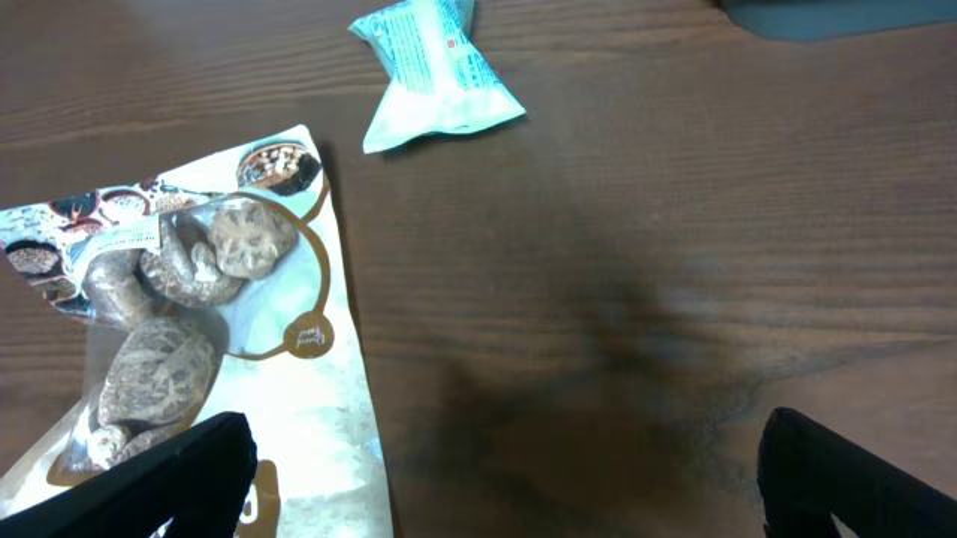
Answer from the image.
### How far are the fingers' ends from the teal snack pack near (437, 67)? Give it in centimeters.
About 21.7 centimeters straight-line.

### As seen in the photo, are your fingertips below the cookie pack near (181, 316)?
Yes.

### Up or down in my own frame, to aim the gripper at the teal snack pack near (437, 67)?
You'd move up.

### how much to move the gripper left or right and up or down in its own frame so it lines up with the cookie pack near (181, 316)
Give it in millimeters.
It's 138 millimeters to the left and 45 millimeters down.

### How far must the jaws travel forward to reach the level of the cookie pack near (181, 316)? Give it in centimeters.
About 11.9 centimeters along the axis.

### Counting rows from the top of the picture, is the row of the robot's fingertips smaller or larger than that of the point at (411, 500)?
The row number is smaller for the robot's fingertips.

